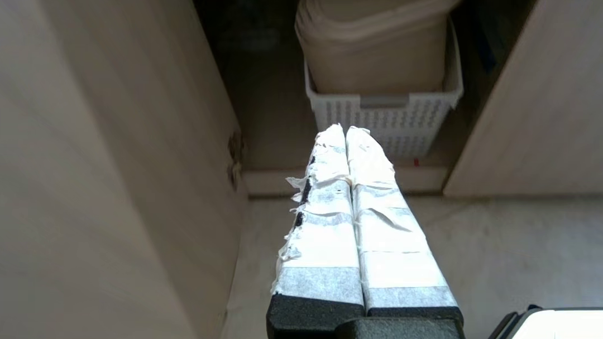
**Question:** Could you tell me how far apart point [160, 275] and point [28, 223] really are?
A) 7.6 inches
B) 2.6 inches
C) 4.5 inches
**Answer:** A)

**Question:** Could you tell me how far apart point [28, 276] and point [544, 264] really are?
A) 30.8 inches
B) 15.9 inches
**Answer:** A)

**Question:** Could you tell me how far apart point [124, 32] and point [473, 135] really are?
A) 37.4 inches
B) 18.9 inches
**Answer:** B)

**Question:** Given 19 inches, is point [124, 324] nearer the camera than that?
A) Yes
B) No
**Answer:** A)

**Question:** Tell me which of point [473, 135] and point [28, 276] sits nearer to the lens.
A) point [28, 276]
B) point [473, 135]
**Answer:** A)

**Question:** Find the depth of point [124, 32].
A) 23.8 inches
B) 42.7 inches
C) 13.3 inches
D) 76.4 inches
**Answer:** C)

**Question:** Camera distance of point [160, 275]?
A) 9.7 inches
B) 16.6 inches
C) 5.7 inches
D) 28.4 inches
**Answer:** B)

